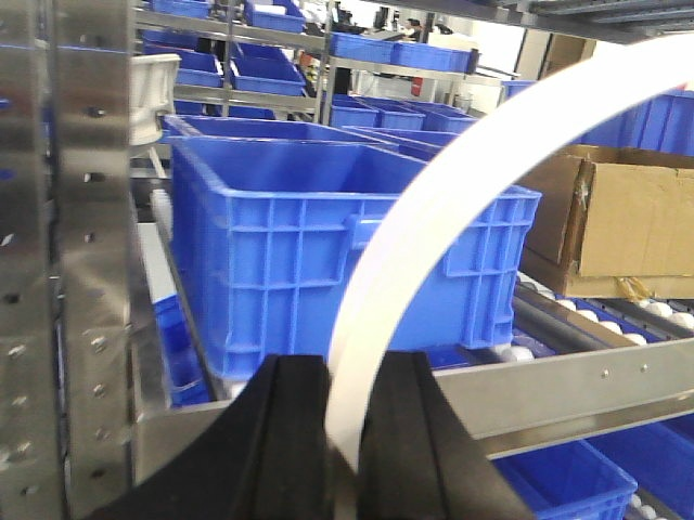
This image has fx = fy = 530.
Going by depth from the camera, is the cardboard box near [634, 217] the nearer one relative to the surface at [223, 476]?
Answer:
No.
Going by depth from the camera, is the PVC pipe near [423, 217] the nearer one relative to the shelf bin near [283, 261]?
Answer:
Yes.
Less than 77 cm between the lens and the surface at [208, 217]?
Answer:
Yes.
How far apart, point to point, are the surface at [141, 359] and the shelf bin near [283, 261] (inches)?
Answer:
6.0 in.
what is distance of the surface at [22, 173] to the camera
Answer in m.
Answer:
0.387 m.
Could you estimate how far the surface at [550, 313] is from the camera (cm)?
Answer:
73.2 cm.
